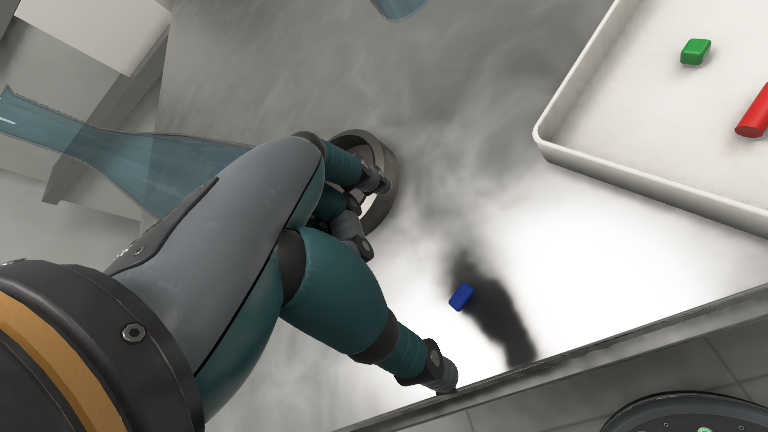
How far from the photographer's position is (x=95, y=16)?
1208 mm

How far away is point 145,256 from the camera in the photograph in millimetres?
78

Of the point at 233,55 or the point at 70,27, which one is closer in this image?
the point at 233,55

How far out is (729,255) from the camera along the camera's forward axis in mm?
157

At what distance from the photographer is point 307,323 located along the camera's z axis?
0.102m

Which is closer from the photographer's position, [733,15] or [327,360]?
[733,15]

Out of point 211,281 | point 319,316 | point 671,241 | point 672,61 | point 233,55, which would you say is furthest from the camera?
point 233,55

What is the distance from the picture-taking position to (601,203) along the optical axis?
194 millimetres

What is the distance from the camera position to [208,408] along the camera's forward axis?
7.3 cm

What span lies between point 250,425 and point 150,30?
4.977ft

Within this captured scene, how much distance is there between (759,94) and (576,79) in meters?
0.078

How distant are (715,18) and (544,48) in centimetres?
8.9

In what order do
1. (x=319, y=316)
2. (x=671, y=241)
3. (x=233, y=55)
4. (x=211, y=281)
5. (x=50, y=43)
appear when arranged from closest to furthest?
(x=211, y=281) → (x=319, y=316) → (x=671, y=241) → (x=233, y=55) → (x=50, y=43)

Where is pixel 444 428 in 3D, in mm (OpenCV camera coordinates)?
(178, 627, 1019)

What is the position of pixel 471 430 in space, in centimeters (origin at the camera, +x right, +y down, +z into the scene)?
(24.7, 60.5, 97.5)

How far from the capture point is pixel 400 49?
340 mm

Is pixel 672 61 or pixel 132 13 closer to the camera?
pixel 672 61

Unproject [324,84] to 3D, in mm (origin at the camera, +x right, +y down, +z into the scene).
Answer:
(-69, -153, 401)

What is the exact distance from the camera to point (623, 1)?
0.197 meters

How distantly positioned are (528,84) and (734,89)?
107 millimetres

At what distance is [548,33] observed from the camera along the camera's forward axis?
0.248 meters

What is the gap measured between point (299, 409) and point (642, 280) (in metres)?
0.252

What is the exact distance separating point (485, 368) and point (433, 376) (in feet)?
0.259
